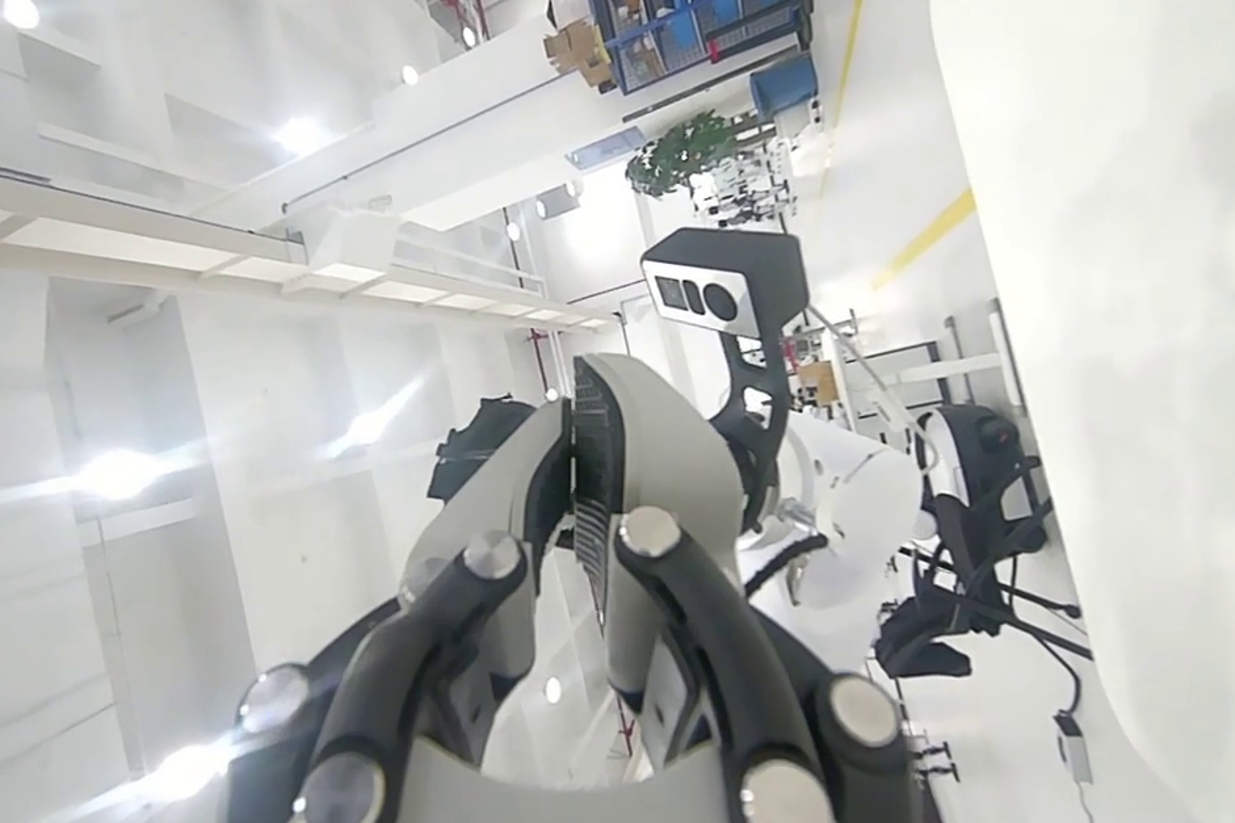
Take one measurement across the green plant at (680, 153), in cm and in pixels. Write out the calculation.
Physical size ≈ 110.2 cm
Opposite edges: (631, 183), (731, 123)
Apparent size = √((731 − 631)² + (183 − 123)²) = 117 px
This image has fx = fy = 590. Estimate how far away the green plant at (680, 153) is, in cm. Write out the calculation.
Depth = focal length × physical size ÷ apparent size = 590 × 110.2 ÷ 117 = 555.7 cm
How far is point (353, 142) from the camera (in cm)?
585.0
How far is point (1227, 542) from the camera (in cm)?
26.0
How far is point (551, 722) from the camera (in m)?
5.869
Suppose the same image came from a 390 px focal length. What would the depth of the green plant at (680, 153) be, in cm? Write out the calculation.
Depth = focal length × physical size ÷ apparent size = 390 × 110.2 ÷ 117 = 367.3 cm
